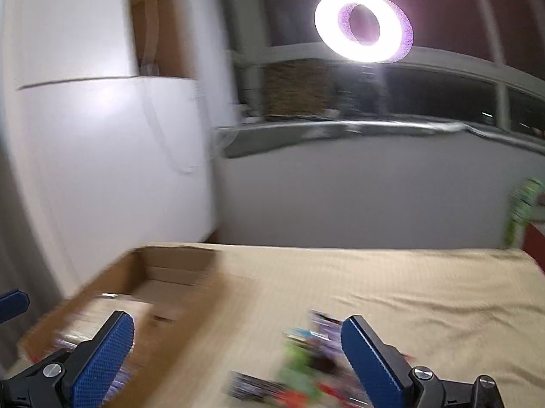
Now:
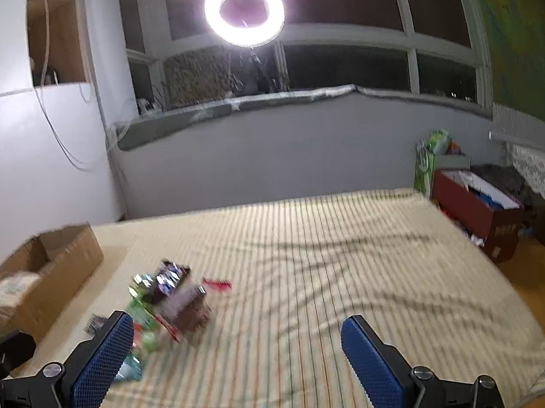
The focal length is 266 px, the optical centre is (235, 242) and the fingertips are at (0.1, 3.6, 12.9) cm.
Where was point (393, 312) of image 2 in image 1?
[523, 386]
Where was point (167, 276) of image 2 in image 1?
[330, 336]
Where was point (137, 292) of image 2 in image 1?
[298, 352]
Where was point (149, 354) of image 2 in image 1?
out of view
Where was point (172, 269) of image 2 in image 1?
[333, 327]
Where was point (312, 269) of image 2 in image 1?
[461, 337]
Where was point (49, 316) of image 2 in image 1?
[166, 358]
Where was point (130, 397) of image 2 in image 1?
out of view
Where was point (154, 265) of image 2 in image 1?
[298, 313]
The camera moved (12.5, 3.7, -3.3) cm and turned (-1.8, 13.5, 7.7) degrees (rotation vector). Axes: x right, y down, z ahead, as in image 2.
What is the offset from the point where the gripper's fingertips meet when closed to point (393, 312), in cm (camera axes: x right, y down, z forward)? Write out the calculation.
In image 1: (523, 386)
Lens distortion: too large to triangulate
Depth by eye ≈ 21.0 cm
Right of the camera ≈ 14.8 cm
Down from the camera ≈ 6.5 cm
Offset = (right, down, depth) - fingertips = (14.8, 6.5, 21.0) - (0.1, 3.6, 12.9) = (14.7, 2.9, 8.1) cm
Would closing now pinch that exact spot? no
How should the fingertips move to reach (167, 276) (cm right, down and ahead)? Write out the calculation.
In image 1: (330, 336)
Lens distortion: too large to triangulate
Depth by eye ≈ 29.5 cm
Right of the camera ≈ -7.7 cm
Down from the camera ≈ 4.0 cm
Offset = (right, down, depth) - fingertips = (-7.7, 4.0, 29.5) - (0.1, 3.6, 12.9) = (-7.8, 0.4, 16.6) cm
Would closing now pinch that exact spot? no
